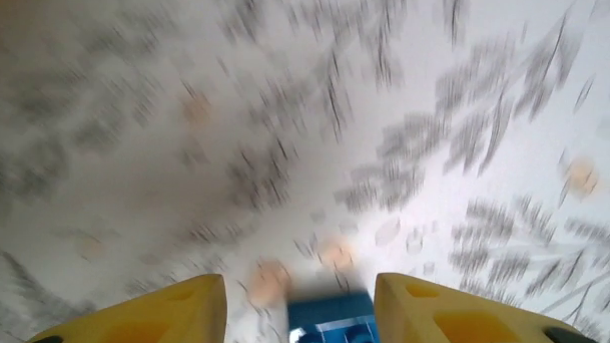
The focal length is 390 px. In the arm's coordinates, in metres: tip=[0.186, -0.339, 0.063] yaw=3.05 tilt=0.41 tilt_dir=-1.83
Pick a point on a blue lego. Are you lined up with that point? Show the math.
Blue lego: at (335, 342)
Going straight down, the gripper lands at: (291, 234)
Error right in the image ≈ 0.013 m
Error up in the image ≈ -0.035 m
Image right, in the arm's axes = (cos(yaw), sin(yaw)) = (cos(3.05), sin(3.05)) = (-0.996, 0.091)
Image up, in the arm's axes = (-sin(yaw), cos(yaw)) = (-0.091, -0.996)
Move = error right × image right + error up × image up = 0.013 × (-0.996, 0.091) + (-0.035) × (-0.091, -0.996) = (-0.010, 0.036) m
New position = tip + move = (0.186, -0.339) + (-0.010, 0.036) = (0.176, -0.303) m
Length of the move = √((-0.010)² + 0.036²) = 0.037 m
Lined up (within 0.02 m)? 0.037 ≥ 0.02, so no
